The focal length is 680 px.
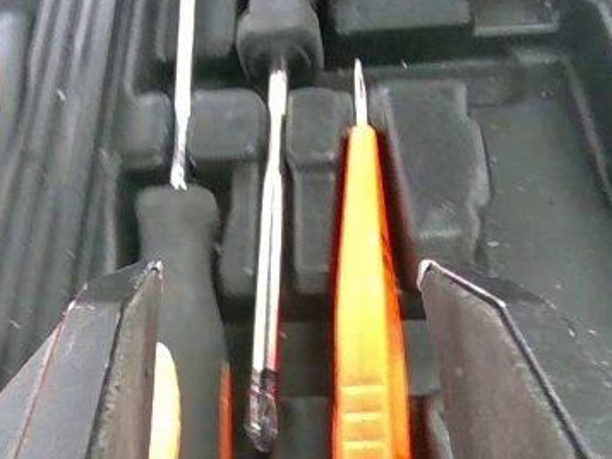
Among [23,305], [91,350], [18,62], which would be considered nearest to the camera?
[91,350]

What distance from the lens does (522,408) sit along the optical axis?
86 mm

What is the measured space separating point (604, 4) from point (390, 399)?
107mm

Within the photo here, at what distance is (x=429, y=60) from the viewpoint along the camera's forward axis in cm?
17.8

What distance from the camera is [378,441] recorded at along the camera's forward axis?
0.384 ft

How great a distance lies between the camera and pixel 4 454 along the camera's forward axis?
0.065 m

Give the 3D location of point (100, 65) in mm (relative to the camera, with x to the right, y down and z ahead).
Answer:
(-48, -38, 156)

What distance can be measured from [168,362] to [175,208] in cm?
3.5

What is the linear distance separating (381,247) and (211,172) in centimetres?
4.1

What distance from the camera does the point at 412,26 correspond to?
0.172 metres

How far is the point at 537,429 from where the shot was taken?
3.07 inches

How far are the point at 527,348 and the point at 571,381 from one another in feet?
0.040

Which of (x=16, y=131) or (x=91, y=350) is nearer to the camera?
(x=91, y=350)

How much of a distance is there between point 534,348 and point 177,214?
7.7cm

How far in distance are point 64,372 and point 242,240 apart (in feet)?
0.193

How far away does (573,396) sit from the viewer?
77 mm

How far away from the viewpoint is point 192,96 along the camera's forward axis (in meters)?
0.160

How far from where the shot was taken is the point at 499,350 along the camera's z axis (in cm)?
10.4

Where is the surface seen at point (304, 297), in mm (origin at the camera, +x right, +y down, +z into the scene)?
(-1, 14, 139)

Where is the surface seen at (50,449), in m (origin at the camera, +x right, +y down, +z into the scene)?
(-0.025, 0.022, 0.064)

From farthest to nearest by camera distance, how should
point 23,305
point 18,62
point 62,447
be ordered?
point 18,62 > point 23,305 > point 62,447

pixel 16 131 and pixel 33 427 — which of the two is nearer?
pixel 33 427

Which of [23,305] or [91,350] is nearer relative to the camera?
[91,350]
